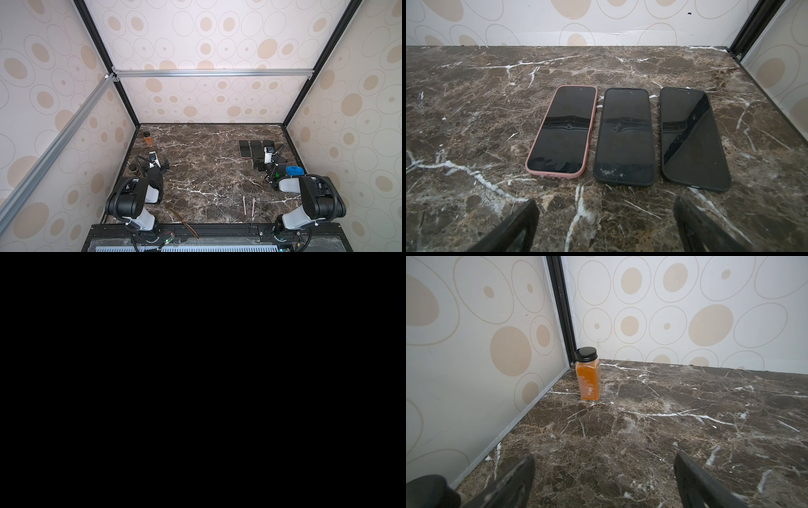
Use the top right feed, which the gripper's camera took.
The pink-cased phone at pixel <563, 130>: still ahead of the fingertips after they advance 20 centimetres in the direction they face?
nope
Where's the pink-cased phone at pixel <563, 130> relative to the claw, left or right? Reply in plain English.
Left for the pink-cased phone at pixel <563, 130>.
